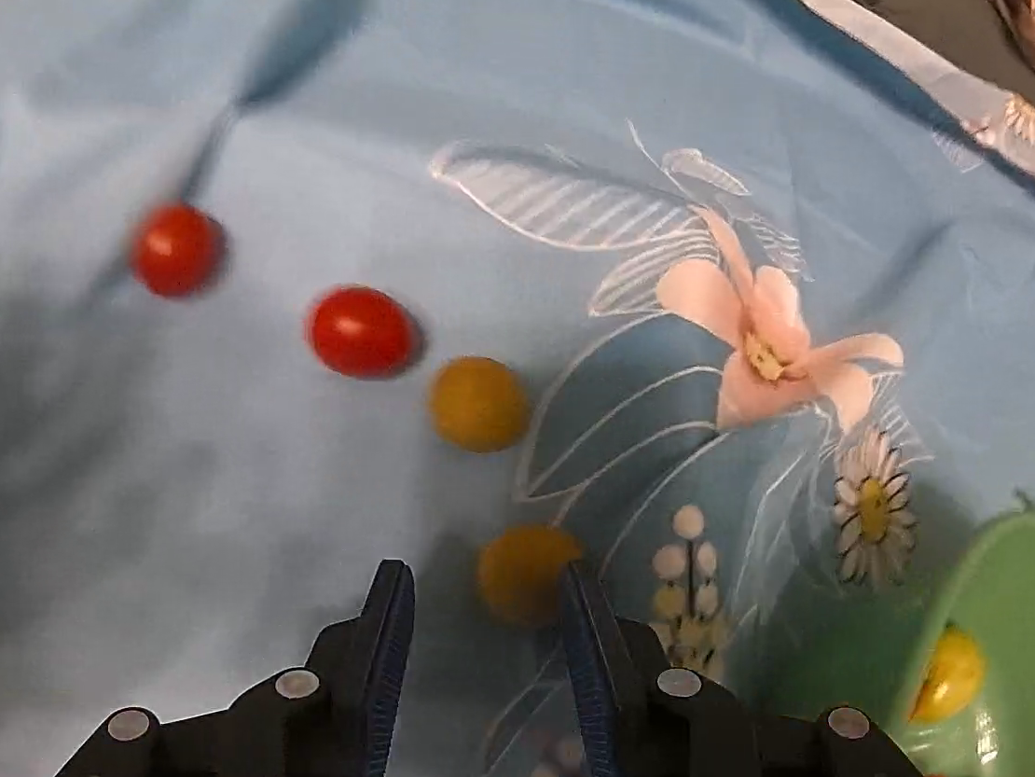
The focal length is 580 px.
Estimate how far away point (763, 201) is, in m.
0.234
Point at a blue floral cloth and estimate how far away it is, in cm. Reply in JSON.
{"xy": [488, 81], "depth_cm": 22.9}
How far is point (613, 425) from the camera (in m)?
0.154
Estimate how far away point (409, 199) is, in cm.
16.5
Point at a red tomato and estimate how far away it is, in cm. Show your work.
Position in the image: (363, 334)
Opposite edges: (309, 332), (415, 332)
Size in pixels = 415 - 309 = 106 px
Physical size ≈ 2.9 cm
Distance from the camera = focal length × physical size / size in pixels = 580 × 2.9 / 106 = 15.9 cm
